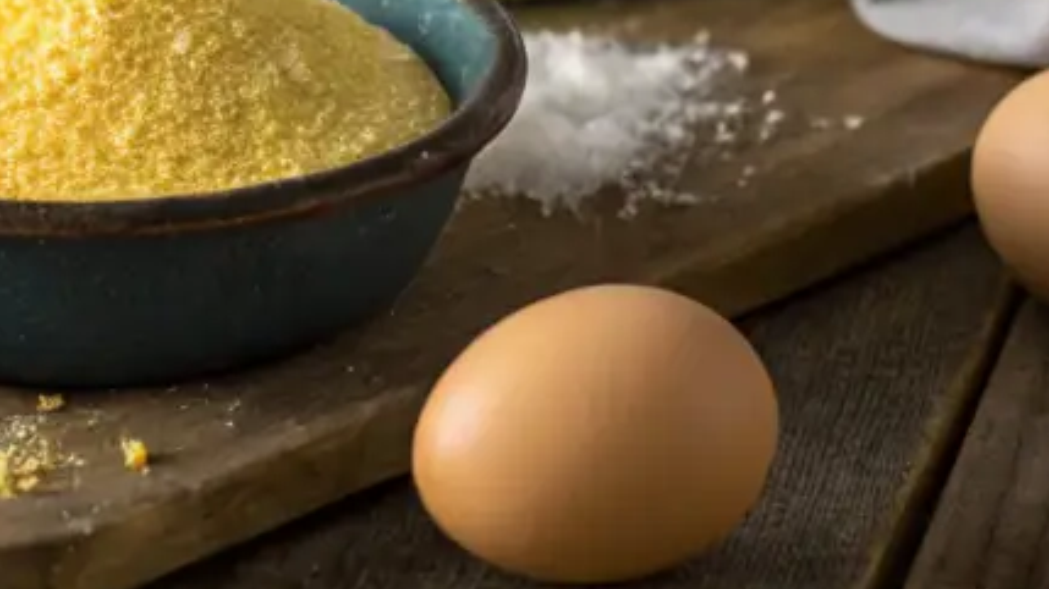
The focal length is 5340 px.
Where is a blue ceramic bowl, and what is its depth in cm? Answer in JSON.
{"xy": [108, 243], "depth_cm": 82.5}
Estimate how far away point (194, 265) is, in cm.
83.3
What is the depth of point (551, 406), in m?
0.81
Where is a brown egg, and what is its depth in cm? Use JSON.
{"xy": [597, 436], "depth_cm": 80.3}
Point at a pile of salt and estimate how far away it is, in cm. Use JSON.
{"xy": [614, 118], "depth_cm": 94.4}
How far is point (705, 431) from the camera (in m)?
0.81
